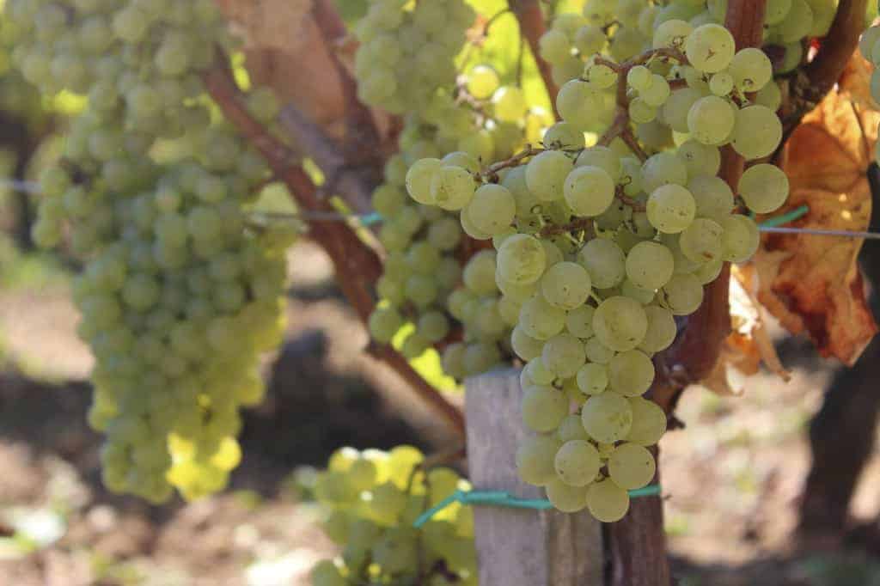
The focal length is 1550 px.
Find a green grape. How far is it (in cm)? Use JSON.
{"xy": [565, 285], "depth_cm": 41.8}
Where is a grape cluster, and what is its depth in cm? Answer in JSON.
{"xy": [611, 246], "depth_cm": 42.5}
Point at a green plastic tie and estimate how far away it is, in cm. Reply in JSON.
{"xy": [504, 502], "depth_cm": 54.0}
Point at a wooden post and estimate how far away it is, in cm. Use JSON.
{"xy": [520, 528], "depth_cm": 54.1}
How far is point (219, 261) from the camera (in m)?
0.661
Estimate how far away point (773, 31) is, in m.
0.479
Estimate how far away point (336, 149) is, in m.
0.663
